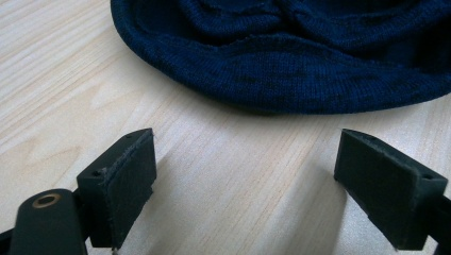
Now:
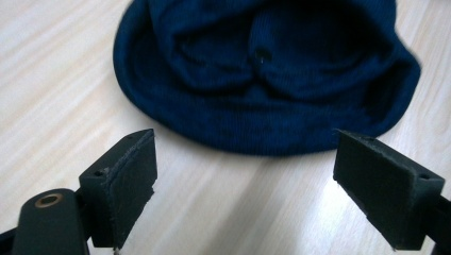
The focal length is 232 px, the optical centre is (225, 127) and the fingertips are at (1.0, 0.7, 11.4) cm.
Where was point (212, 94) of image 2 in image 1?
[228, 39]
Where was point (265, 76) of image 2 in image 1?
[295, 15]
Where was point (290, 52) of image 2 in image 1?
out of view
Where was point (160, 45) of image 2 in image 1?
out of view
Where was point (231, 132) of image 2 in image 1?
[252, 79]
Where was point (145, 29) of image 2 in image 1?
out of view
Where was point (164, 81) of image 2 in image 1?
[170, 29]
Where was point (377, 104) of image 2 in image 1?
[433, 61]
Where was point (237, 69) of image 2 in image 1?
[260, 11]
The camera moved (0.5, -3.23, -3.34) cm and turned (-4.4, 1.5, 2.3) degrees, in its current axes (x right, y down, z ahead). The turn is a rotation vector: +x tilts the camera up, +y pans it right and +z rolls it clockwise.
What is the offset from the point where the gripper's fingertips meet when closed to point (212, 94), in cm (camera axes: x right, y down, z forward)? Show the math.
In image 1: (228, 39)
Lens distortion: small
Without the rotation = (228, 39) rotated by (4.4, -1.5, -2.3) degrees = (218, 18)
Disparity in y = 18 - 94 = -76 px
Pixels from centre = 18 - 127 = -109 px
Depth = (focal length × move down - pixels from centre × move ahead) / disparity = (232 × (-3.23) - (-109) × (-3.34)) / (-76) = (-749.36 - 364.06) / (-76) = -1113.42 / (-76) = 14.7 cm
Right of the camera = (x - centre x) × depth / focal length = (212 - 225) × 14.7 / 232 = -0.8 cm
Down from the camera = (y - centre y) × depth / focal length = (94 - 127) × 14.7 / 232 = -2.1 cm
From the fingertips = (right, down, depth) - fingertips = (-0.8, -2.1, 14.7) - (1.0, 0.7, 11.4) = (-1.8, -2.8, 3.3) cm
If I closed now, would that point be between the fingertips? no
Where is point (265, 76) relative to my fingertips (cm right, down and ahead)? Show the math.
In image 1: (295, 15)
Lens distortion: small
Without the rotation = (295, 15) rotated by (4.4, -1.5, -2.3) degrees = (286, -10)
Disparity in y = -10 - 76 = -86 px
Pixels from centre = -10 - 127 = -137 px
Depth = (focal length × move down - pixels from centre × move ahead) / disparity = (232 × (-3.23) - (-137) × (-3.34)) / (-86) = (-749.36 - 457.58) / (-86) = -1206.94 / (-86) = 14.0 cm
Right of the camera = (x - centre x) × depth / focal length = (265 - 225) × 14.0 / 232 = 2.4 cm
Down from the camera = (y - centre y) × depth / focal length = (76 - 127) × 14.0 / 232 = -3.1 cm
From the fingertips = (right, down, depth) - fingertips = (2.4, -3.1, 14.0) - (1.0, 0.7, 11.4) = (1.4, -3.8, 2.6) cm
If I closed now, would that point be between the fingertips? no
